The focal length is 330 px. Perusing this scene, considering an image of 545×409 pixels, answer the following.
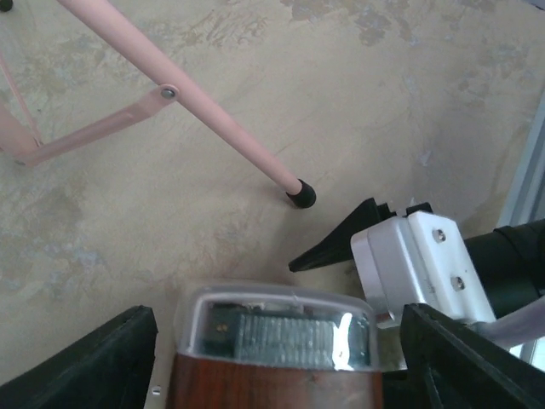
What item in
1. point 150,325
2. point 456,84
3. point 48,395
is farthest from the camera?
point 456,84

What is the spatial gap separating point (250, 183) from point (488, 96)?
0.291 meters

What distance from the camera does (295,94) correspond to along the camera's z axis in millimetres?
335

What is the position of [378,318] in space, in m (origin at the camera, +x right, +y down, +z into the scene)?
(0.041, 0.044, 0.131)

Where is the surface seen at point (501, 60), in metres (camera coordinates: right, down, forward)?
(0.275, -0.174, 0.395)

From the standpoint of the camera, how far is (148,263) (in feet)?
0.830

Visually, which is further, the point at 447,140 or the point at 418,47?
the point at 418,47

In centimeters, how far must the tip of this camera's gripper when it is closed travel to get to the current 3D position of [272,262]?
17.0

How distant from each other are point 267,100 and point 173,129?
0.316ft

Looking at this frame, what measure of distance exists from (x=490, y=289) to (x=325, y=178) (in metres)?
0.164

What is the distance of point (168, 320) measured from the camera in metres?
0.239

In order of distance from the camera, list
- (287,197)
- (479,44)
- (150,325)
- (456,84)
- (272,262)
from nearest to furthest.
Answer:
(150,325) → (272,262) → (287,197) → (456,84) → (479,44)

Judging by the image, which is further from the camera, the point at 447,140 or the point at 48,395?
the point at 447,140

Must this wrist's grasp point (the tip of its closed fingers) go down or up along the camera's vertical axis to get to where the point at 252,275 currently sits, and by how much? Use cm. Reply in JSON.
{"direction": "down", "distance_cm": 2.1}

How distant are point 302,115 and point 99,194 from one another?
0.197m

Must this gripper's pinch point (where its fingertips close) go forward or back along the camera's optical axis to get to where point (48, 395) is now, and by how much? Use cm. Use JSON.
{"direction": "back", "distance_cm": 4.2}

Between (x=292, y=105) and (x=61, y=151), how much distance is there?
206 mm

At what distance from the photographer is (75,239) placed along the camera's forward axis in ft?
0.831

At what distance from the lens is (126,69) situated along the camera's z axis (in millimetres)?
322

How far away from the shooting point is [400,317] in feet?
0.408

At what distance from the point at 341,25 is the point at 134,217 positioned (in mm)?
314

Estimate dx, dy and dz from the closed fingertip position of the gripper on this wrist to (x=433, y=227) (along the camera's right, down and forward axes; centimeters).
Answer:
(6.6, -2.5, 4.4)

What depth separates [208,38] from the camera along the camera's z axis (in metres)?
0.351

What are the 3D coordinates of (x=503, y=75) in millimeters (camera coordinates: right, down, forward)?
(270, -153, 386)

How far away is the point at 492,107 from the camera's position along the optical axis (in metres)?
0.363

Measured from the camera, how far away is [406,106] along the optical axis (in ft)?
1.142

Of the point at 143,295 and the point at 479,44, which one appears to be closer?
the point at 143,295
